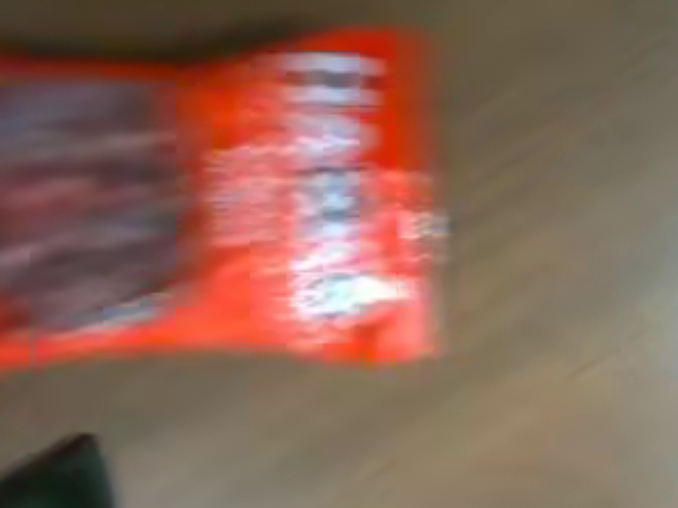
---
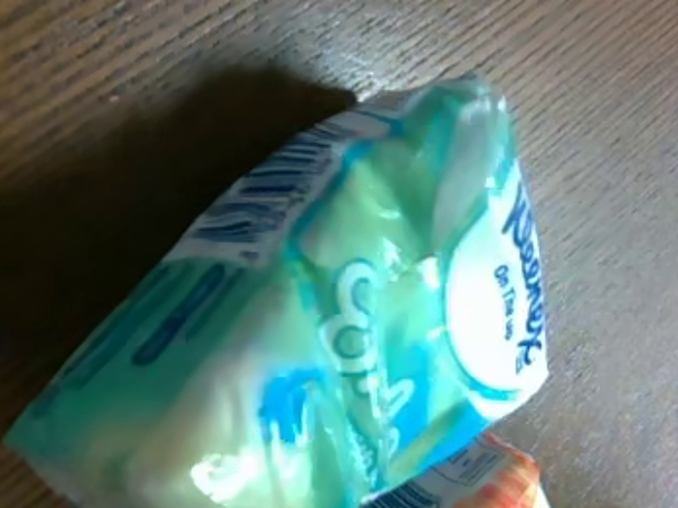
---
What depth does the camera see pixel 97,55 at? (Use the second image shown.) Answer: 8.0 centimetres.
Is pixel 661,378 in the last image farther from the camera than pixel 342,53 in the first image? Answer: No.
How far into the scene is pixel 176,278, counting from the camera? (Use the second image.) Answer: 7.0 centimetres.
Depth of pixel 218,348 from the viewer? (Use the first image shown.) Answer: 28.1 centimetres.
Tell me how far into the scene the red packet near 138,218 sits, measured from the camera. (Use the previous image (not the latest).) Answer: 25.7 centimetres.
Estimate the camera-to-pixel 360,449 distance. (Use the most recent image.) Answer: 7.4 centimetres.
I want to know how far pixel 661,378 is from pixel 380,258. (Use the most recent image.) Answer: 16.1 centimetres.
